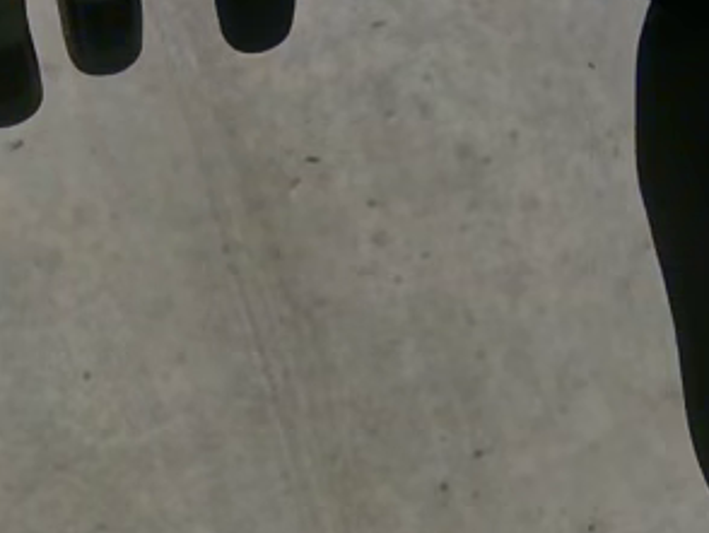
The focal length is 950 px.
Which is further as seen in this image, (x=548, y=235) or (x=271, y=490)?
(x=548, y=235)

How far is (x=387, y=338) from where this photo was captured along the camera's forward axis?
73.9 cm

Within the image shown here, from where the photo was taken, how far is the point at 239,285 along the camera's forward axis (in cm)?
70.8

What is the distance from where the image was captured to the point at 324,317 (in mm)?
726

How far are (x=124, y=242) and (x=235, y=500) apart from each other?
20.5 cm

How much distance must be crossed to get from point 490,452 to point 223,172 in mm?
302

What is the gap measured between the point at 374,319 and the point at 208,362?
135mm

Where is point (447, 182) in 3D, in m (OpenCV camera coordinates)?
(0.073, -0.065, 0.780)

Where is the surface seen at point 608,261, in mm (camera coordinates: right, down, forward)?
(211, -2, 817)

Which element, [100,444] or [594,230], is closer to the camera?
[100,444]

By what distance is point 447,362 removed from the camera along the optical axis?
2.469 ft

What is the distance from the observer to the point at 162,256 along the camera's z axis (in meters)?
0.693

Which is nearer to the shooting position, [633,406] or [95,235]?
[95,235]

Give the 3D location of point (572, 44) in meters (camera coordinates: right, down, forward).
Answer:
(0.181, -0.183, 0.841)

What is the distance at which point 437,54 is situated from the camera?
79.7 cm

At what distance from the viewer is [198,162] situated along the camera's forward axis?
2.345 ft

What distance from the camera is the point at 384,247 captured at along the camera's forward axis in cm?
75.2

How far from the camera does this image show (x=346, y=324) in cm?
73.0

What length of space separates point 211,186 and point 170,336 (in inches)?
4.60

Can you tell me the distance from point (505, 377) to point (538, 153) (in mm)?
189

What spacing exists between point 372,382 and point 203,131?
0.228 m
